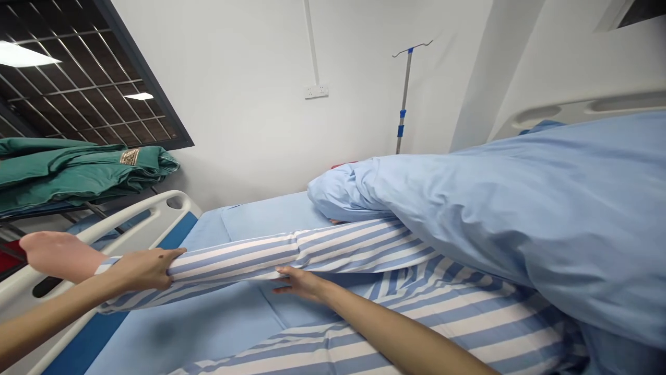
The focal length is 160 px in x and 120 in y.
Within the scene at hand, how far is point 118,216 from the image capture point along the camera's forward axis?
1.030 ft

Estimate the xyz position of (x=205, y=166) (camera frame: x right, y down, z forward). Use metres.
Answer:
(-0.906, -0.202, 0.973)

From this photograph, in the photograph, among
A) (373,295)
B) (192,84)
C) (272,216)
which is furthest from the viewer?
(192,84)

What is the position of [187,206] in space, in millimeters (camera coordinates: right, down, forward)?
(-728, 131, 663)

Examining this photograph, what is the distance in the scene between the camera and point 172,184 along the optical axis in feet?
3.04

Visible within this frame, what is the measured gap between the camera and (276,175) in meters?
1.11

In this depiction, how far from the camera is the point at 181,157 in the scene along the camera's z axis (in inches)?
36.28

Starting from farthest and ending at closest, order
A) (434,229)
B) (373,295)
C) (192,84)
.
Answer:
(192,84) > (373,295) > (434,229)

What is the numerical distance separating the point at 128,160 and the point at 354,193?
1117 millimetres

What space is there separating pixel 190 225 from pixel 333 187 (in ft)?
2.30

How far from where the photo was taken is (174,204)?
1.00 meters

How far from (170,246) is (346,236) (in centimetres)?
64.6

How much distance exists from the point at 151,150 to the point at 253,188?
2.217 feet

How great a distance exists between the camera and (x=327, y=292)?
11.67 inches

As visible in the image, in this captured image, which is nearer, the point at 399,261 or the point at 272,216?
the point at 399,261

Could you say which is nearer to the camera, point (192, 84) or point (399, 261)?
point (399, 261)

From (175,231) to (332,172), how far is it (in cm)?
70.2

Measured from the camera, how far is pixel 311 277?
1.023ft

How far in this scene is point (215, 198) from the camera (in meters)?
1.04

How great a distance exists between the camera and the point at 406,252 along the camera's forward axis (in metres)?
0.42

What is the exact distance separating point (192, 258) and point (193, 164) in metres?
1.07

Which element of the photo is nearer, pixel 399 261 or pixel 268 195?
pixel 399 261

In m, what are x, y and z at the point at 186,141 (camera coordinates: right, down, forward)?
(-1.000, -0.428, 0.906)
